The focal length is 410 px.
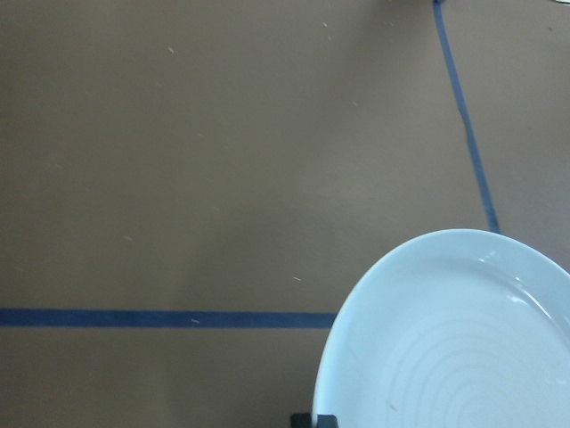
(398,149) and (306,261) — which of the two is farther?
(398,149)

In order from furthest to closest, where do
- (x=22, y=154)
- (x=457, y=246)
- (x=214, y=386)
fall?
(x=22, y=154), (x=214, y=386), (x=457, y=246)

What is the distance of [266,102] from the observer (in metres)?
0.339

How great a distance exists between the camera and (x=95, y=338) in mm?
231

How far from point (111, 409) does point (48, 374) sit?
38mm

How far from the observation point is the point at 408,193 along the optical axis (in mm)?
337

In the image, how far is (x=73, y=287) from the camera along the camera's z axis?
0.239 metres

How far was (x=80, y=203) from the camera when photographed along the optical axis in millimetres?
261

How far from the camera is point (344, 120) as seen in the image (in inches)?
13.93

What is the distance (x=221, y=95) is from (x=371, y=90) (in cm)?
14.1

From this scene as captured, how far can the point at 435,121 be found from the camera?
0.383 m

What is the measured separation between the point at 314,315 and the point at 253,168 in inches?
4.60

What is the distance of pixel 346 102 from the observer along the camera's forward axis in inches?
14.34

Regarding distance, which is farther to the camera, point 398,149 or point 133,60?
point 398,149

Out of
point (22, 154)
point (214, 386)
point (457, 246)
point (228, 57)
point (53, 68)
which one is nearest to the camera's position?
point (457, 246)

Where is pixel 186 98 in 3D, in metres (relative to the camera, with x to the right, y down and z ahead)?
(-0.076, -0.090, 0.317)

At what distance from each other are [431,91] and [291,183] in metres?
0.187

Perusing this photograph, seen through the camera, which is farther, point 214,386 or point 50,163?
point 50,163

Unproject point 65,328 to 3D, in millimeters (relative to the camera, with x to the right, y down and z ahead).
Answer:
(-122, 62, 229)

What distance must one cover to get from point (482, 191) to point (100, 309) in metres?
0.312

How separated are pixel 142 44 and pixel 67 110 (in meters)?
0.084

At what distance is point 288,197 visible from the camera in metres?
0.308

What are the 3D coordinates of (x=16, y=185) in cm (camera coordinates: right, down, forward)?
(-16.6, -1.9, 25.5)
